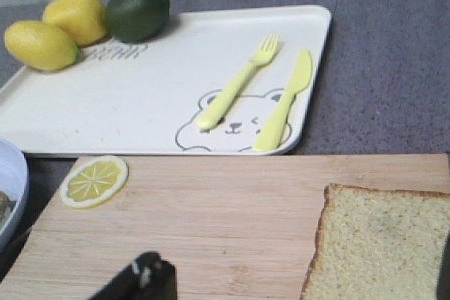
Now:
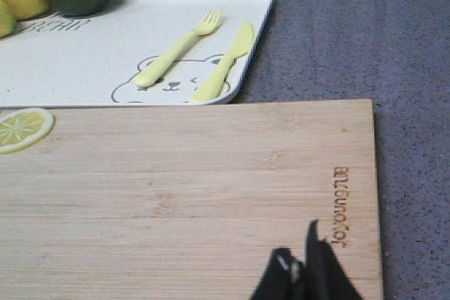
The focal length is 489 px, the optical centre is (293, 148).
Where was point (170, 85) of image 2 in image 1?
[232, 126]
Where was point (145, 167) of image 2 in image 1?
[217, 232]
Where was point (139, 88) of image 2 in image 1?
[202, 129]
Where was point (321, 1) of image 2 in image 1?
[380, 19]
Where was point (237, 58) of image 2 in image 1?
[297, 93]
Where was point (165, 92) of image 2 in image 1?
[227, 134]
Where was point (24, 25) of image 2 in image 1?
[85, 52]
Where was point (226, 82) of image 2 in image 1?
[287, 123]
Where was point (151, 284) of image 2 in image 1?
out of view
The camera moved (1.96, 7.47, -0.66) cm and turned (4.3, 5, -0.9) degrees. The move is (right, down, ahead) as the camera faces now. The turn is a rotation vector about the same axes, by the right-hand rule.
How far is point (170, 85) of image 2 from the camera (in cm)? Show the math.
Match in image 1: (232, 126)
Lens distortion: small
With the camera's turn undone = (232, 126) rotated by (-4.3, -5, 0.9) degrees = (188, 161)
Shift in y = 161 - 85 = 76 px
Pixels from centre = 161 - 148 = 13 px
Depth = (focal length * move down - pixels from centre * move ahead) / shift = (489 * 7.47 - 13 * (-0.66)) / 76 = (3652.83 - (-8.58)) / 76 = 3661.41 / 76 = 48.2 cm
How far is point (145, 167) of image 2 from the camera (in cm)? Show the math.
Match in image 1: (217, 232)
Lens distortion: small
With the camera's turn undone = (217, 232) rotated by (-4.3, -5, 0.9) degrees = (169, 271)
Shift in y = 271 - 167 = 104 px
Pixels from centre = 271 - 148 = 123 px
Depth = (focal length * move down - pixels from centre * move ahead) / shift = (489 * 7.47 - 123 * (-0.66)) / 104 = (3652.83 - (-81.18)) / 104 = 3734.01 / 104 = 35.9 cm
